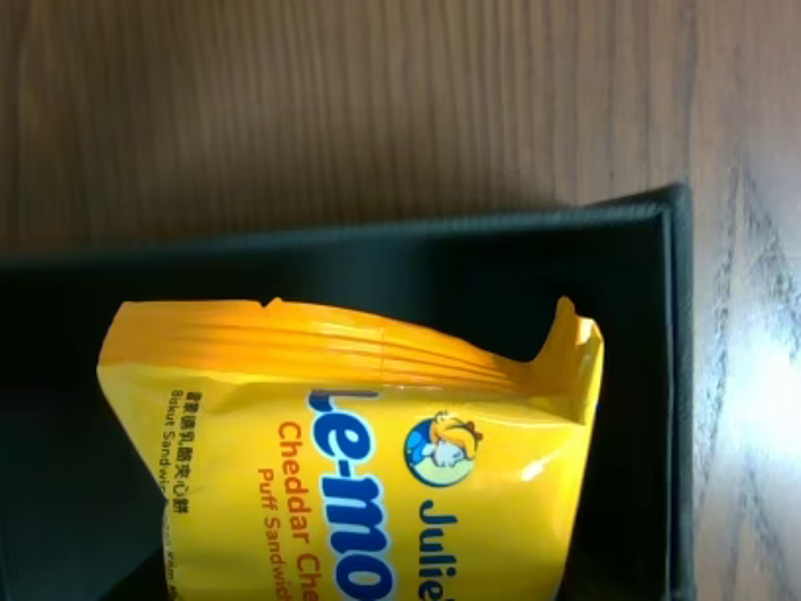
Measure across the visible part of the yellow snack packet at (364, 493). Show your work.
Actual size ≈ 4.7 cm
Edge pixels: (164, 493), (577, 493)
Size in pixels = 577 − 164 = 413 px
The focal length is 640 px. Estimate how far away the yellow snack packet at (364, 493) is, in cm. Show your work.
Distance = focal length × actual size ÷ size in pixels = 640 × 4.7 ÷ 413 = 7.3 cm
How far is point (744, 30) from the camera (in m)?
0.15
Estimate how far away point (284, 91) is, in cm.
17.2
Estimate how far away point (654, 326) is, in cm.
9.3
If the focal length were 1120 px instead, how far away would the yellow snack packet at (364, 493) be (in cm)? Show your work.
Distance = focal length × actual size ÷ size in pixels = 1120 × 4.7 ÷ 413 = 12.7 cm
